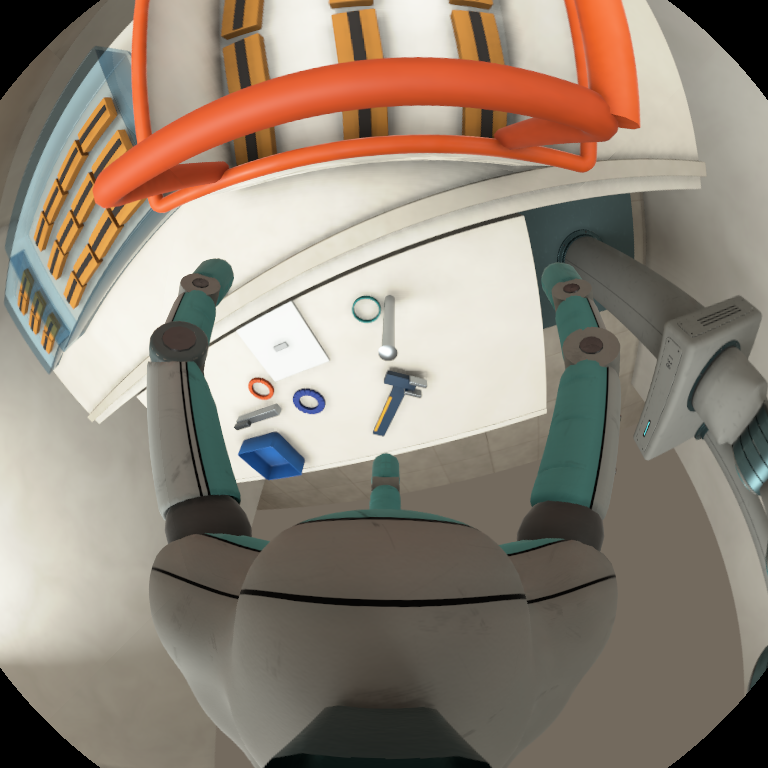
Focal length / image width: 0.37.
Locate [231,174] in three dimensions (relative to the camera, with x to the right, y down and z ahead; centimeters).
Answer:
(-12.4, -17.0, 16.7)

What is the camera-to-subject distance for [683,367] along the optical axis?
277 mm

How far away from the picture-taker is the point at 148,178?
70mm

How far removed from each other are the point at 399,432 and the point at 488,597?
0.629 metres

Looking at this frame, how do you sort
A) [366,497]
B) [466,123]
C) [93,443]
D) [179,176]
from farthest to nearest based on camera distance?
[366,497]
[93,443]
[466,123]
[179,176]

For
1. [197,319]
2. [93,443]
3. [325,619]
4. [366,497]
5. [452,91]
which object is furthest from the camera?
[366,497]

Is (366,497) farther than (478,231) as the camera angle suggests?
Yes

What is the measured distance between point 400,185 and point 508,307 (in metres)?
0.257

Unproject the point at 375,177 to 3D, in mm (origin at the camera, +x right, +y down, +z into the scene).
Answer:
(-11, -276, 316)

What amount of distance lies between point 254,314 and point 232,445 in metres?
0.439

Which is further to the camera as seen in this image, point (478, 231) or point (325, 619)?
point (478, 231)

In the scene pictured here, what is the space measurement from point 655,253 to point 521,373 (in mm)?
1213

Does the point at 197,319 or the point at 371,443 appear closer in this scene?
the point at 197,319

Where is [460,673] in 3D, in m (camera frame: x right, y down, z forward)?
(0.007, 0.028, 0.017)

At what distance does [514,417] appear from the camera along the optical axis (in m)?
0.607

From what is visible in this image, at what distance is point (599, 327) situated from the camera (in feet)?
0.274

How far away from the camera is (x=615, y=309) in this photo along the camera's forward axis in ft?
1.755

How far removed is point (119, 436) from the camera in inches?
44.82

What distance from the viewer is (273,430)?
0.661m

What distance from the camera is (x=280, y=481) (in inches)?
88.66

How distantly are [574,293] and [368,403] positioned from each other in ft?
1.661

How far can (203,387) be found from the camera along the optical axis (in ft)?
0.247

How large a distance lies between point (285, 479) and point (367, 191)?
2.311 m
